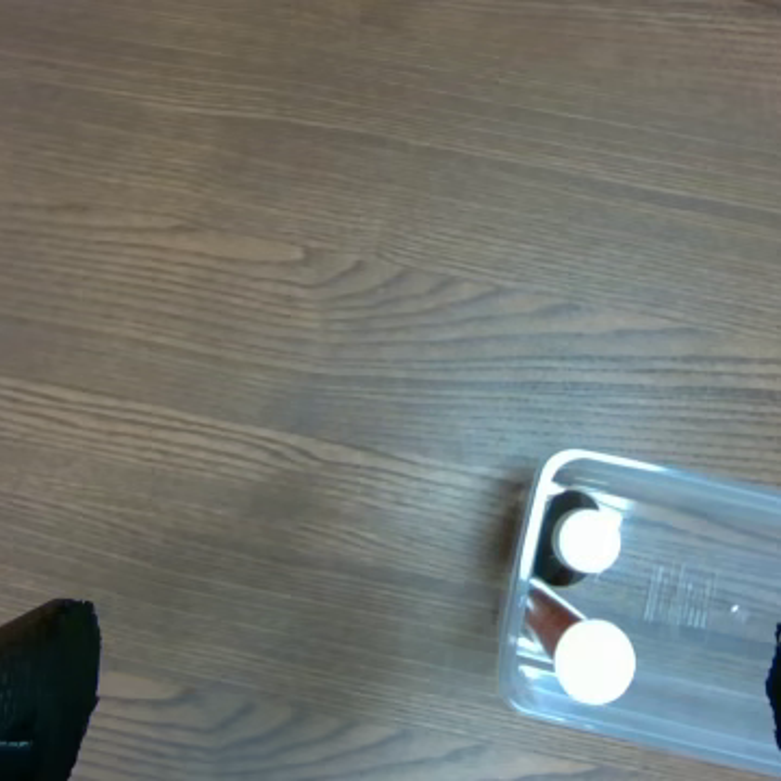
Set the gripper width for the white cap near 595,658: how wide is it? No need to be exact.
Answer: Roughly 3 cm
